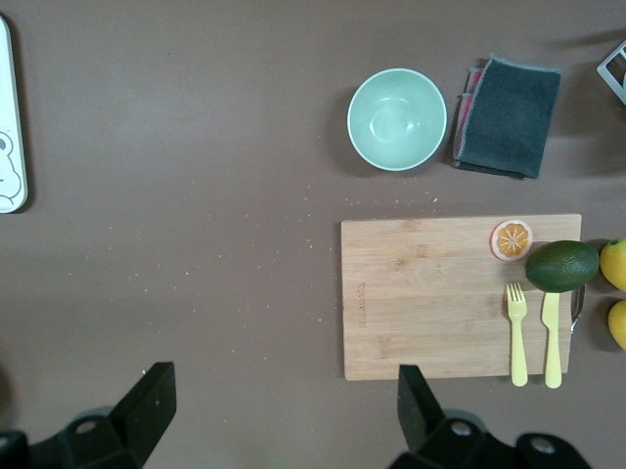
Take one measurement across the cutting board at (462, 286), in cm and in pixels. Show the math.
True span ≈ 23.5 cm
Edges: (460, 218), (465, 376)
Span in the image = √((465 − 460)² + (376 − 218)²) = 158 px
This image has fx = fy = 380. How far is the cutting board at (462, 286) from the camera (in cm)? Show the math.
Distance from the camera = focal length × true span / span in the image = 380 × 23.5 / 158 = 56.5 cm
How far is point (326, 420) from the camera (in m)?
0.587
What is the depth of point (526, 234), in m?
0.512
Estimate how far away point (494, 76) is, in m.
0.481
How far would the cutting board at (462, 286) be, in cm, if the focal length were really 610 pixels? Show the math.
Distance from the camera = focal length × true span / span in the image = 610 × 23.5 / 158 = 90.7 cm
